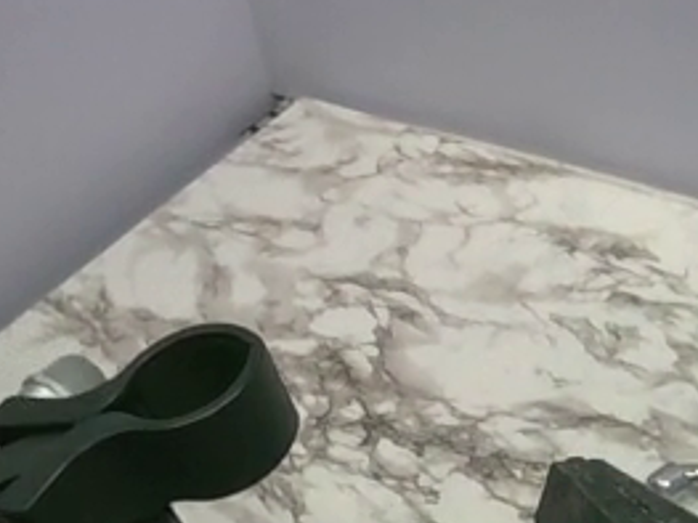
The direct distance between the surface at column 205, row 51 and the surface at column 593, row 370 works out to 530 mm.
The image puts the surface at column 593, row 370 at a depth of 741 mm.
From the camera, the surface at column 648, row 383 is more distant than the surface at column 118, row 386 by 390 mm.
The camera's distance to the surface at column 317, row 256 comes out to 897 mm.
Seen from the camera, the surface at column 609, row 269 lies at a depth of 821 mm.
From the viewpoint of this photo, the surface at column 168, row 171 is 1058 mm away.
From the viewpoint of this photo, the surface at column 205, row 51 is 1056 mm away.
